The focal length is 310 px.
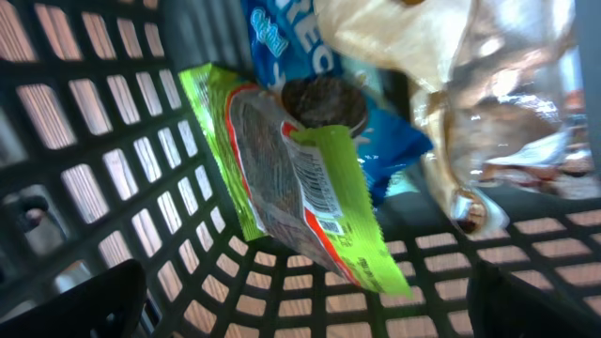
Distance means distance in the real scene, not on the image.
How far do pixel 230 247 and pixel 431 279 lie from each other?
0.472 ft

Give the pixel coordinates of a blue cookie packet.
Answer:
(273, 42)

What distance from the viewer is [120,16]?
0.17 metres

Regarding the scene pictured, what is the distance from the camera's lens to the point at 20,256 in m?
0.10

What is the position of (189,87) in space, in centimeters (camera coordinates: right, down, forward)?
(-8.1, -5.9, 21.7)

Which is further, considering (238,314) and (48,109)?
(238,314)

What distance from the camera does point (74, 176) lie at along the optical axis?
12.9 cm

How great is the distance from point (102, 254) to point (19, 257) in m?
0.03

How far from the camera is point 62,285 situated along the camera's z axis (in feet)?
0.38

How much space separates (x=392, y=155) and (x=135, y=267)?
0.475 ft

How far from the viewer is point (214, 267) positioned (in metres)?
0.21

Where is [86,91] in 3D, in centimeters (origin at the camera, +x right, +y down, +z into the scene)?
(-10.1, -3.7, 14.1)

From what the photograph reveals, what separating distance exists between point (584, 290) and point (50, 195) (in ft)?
0.84

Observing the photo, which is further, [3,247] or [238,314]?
[238,314]

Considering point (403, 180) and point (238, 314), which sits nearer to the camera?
point (238, 314)

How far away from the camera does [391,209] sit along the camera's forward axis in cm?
24.0

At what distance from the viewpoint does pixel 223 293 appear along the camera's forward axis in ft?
0.67

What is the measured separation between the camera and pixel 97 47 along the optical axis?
150 millimetres

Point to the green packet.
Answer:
(273, 178)
